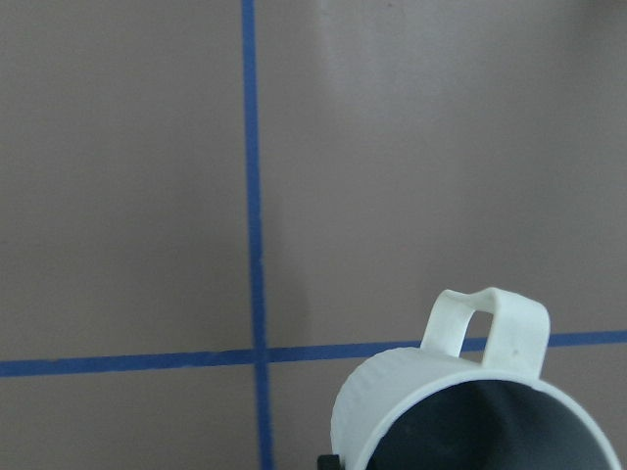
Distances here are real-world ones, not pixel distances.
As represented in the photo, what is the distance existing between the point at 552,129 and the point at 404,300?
7.92 inches

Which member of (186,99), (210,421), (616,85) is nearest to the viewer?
(210,421)

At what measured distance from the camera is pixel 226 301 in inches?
12.53

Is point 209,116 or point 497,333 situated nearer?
point 497,333

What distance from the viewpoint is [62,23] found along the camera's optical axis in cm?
33.1

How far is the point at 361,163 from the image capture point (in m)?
0.354

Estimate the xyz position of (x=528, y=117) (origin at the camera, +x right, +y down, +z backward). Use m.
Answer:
(0.183, -0.103, -0.388)

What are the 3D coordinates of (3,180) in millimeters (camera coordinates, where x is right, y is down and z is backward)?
(-209, -39, -306)

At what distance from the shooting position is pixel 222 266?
32.2cm

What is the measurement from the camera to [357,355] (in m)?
0.328

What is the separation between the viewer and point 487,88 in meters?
0.385

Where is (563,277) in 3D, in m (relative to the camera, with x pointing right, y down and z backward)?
(0.201, 0.032, -0.366)

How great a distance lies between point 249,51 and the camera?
354mm

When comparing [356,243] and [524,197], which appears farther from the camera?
[524,197]

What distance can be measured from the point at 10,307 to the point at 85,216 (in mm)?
74

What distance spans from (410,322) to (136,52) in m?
0.286

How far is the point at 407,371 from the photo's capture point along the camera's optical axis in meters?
0.178

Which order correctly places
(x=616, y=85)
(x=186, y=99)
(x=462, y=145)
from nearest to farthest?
1. (x=186, y=99)
2. (x=462, y=145)
3. (x=616, y=85)

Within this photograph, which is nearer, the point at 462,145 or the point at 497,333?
the point at 497,333

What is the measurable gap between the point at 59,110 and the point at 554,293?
1.303ft

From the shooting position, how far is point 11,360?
0.947 ft

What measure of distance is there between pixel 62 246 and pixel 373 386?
0.774ft

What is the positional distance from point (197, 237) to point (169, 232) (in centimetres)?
1.9
